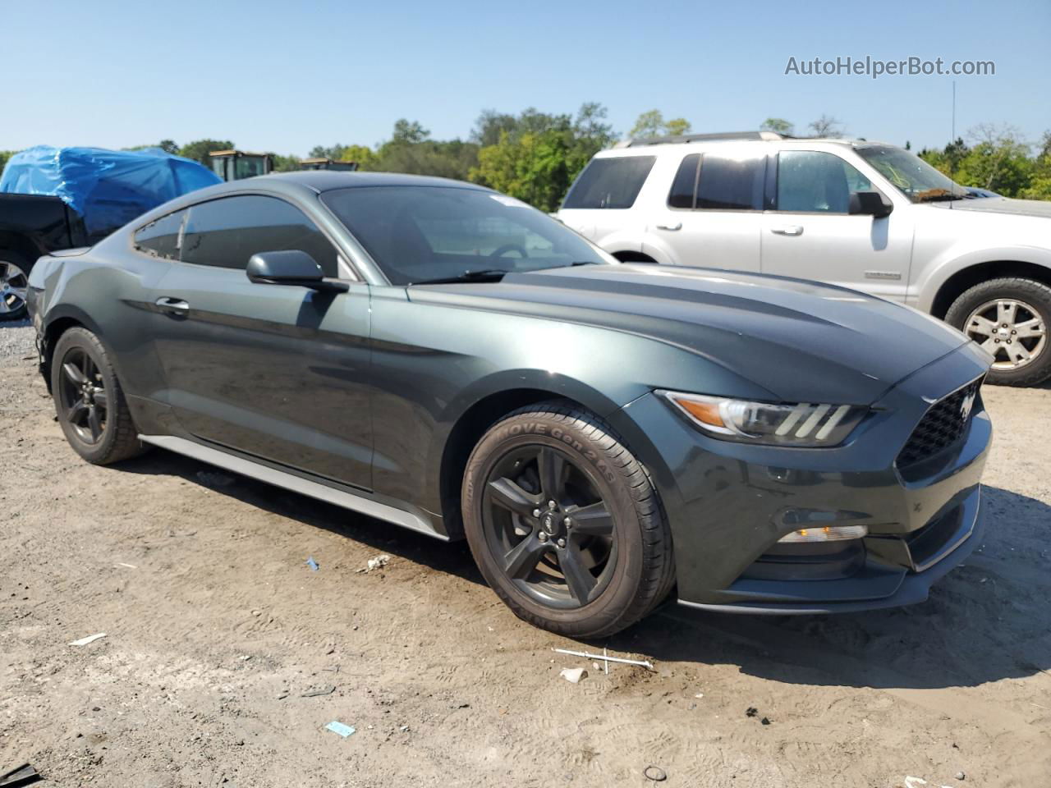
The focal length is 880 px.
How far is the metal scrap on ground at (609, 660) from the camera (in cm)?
295.1
